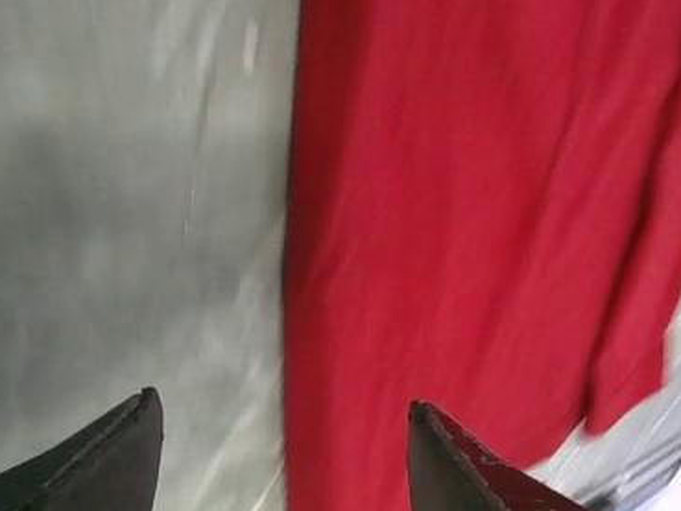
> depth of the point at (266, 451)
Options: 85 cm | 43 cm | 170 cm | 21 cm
21 cm
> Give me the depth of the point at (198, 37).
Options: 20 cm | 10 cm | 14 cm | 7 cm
14 cm
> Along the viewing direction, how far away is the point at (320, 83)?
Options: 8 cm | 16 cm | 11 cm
16 cm
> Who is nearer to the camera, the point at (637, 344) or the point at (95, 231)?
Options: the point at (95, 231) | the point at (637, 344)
the point at (95, 231)
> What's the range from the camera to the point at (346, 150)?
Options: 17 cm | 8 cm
17 cm
